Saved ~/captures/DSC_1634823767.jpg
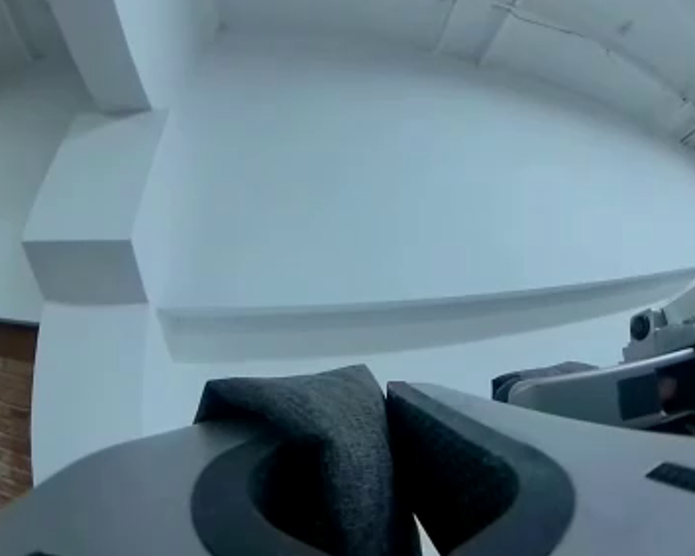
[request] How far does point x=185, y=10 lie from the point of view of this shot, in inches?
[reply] 36.7 inches
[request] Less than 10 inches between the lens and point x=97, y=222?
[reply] no
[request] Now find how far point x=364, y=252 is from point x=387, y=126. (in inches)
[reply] 26.1 inches
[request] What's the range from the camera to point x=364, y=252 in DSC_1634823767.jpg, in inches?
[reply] 40.3 inches
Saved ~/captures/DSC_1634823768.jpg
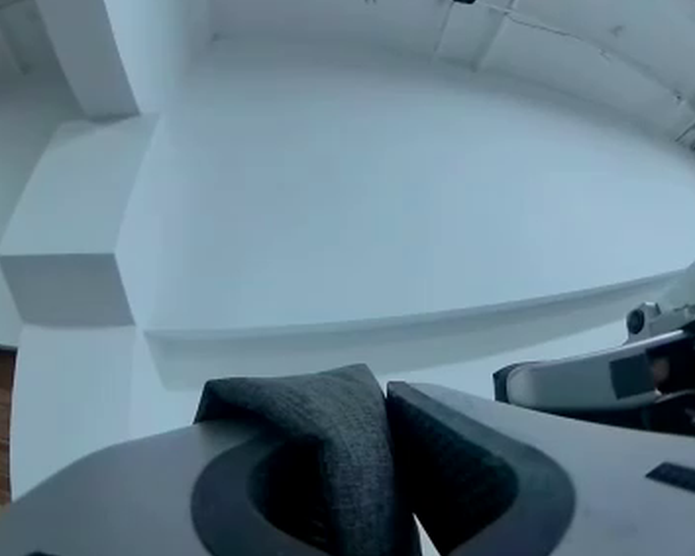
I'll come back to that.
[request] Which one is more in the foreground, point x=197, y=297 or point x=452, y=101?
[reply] point x=197, y=297
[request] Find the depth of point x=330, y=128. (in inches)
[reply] 45.6 inches
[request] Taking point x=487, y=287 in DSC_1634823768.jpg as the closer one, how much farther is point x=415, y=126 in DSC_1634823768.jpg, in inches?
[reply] 11.5 inches
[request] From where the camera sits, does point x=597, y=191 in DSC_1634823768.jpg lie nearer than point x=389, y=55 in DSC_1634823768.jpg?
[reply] yes
